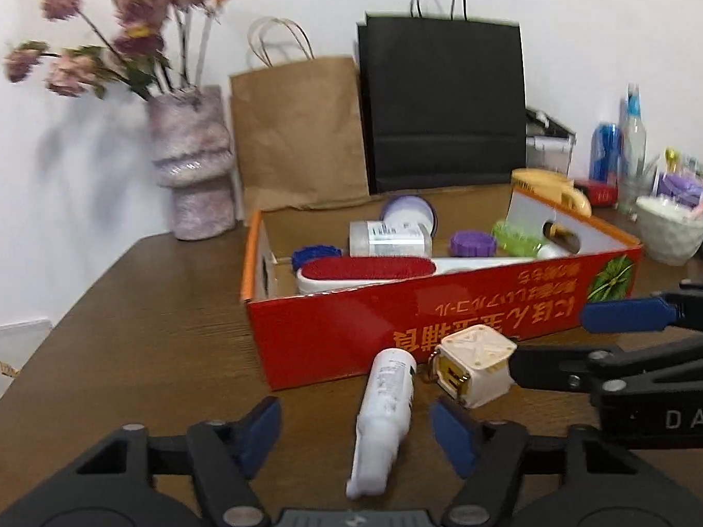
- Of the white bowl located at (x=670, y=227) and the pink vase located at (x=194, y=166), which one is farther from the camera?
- The pink vase.
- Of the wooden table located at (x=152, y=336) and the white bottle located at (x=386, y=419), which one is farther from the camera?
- The wooden table.
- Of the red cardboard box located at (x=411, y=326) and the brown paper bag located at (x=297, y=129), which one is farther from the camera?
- The brown paper bag.
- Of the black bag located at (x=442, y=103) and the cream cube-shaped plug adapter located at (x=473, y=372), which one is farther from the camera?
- The black bag.
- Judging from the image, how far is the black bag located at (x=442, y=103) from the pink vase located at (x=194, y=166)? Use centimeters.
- Estimated: 37.9 centimeters.
